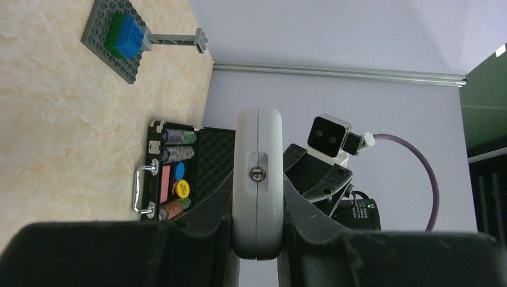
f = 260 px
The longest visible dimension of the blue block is 6 centimeters.
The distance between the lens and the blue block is 41 centimeters.
